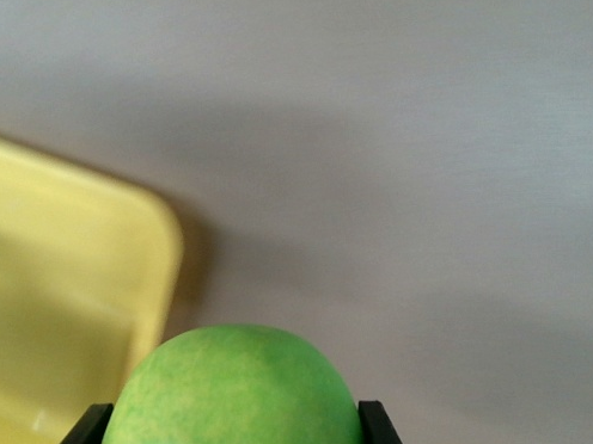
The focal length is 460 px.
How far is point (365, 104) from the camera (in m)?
0.269
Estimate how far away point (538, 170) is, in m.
0.258
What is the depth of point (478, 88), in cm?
25.4
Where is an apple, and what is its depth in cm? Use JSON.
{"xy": [233, 435], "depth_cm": 11.2}
